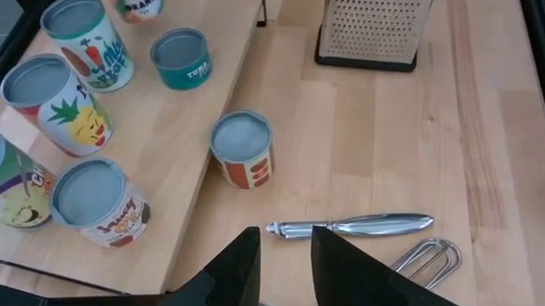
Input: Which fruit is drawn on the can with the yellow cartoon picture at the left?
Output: A pineapple
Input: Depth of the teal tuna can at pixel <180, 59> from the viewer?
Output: 0.379 metres.
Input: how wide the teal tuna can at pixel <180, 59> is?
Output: 0.061 metres.
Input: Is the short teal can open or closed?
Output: Closed
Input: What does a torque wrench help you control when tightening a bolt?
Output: How much turning force is applied
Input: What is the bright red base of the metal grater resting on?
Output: The grater's base is black, not red, and it rests on the wooden surface.
